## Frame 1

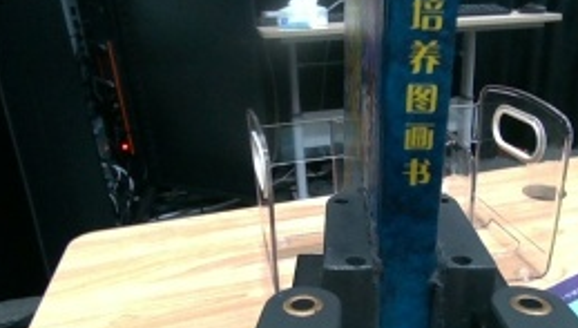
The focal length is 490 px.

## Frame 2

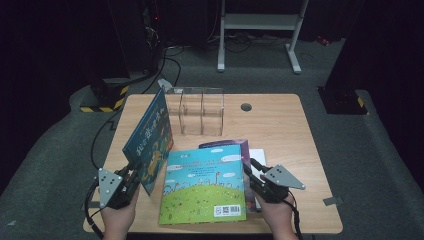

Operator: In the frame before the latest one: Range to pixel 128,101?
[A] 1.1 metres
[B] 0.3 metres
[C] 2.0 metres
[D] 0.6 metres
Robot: C
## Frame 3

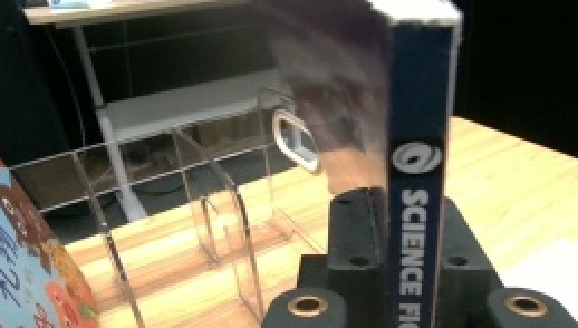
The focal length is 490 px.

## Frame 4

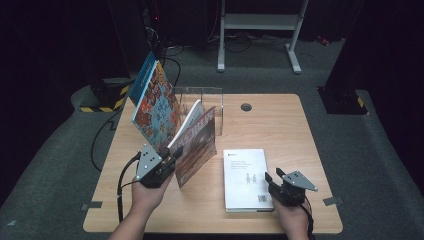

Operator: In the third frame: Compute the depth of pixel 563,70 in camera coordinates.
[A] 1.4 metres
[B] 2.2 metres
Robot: A
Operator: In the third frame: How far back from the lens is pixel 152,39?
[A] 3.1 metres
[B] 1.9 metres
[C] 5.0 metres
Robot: B
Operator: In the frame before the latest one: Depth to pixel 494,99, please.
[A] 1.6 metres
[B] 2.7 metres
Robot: A
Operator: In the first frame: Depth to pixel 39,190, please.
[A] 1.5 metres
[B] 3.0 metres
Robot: A
